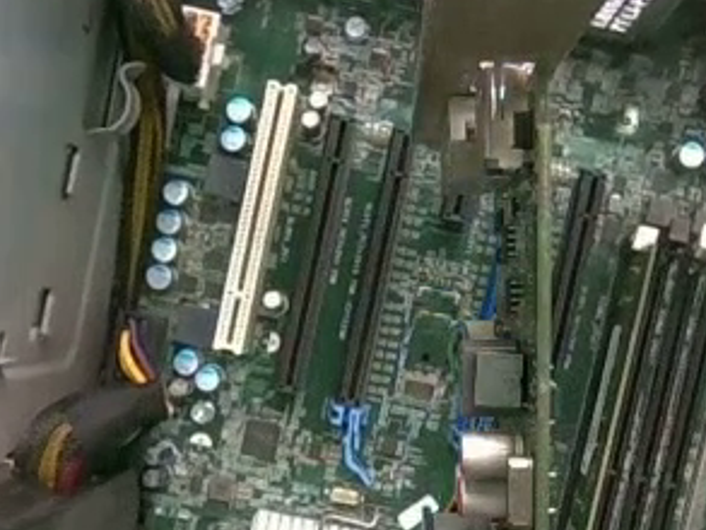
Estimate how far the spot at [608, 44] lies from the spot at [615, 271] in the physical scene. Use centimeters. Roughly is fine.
7 centimetres
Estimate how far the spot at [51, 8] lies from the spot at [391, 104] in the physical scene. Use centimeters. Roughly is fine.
12 centimetres
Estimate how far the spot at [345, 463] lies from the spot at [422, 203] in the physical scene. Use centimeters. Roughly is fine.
9 centimetres
